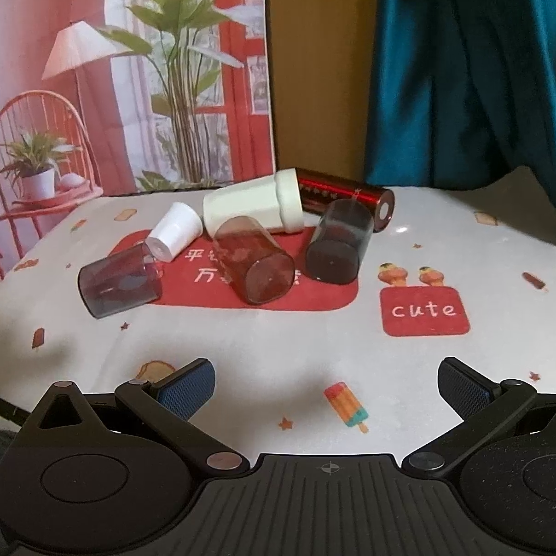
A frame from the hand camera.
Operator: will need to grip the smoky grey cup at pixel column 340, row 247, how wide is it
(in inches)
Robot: 2.4 inches.
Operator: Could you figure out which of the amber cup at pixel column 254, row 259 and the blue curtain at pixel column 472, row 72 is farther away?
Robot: The blue curtain.
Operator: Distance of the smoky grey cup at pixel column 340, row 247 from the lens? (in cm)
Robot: 36.7 centimeters.
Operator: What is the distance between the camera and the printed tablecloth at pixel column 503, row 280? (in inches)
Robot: 15.4 inches.
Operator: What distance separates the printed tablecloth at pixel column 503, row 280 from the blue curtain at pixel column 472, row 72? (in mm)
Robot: 311 millimeters.
